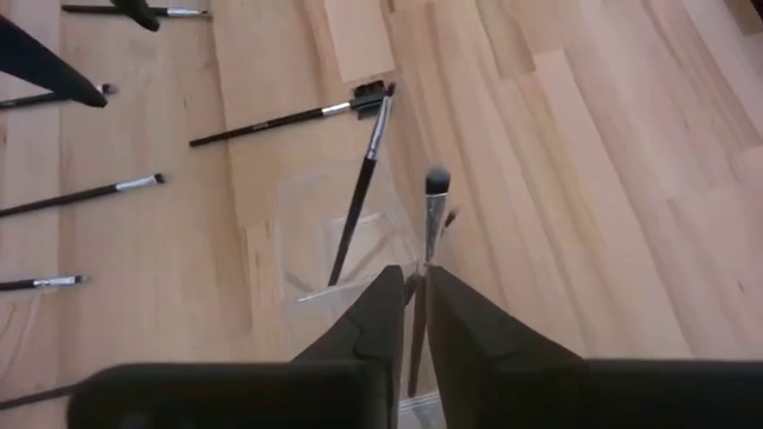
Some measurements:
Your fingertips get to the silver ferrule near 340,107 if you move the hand 38 millimeters left, 31 millimeters up and 197 millimeters forward.
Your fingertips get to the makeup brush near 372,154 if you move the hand 13 millimeters left, 20 millimeters up and 81 millimeters forward.
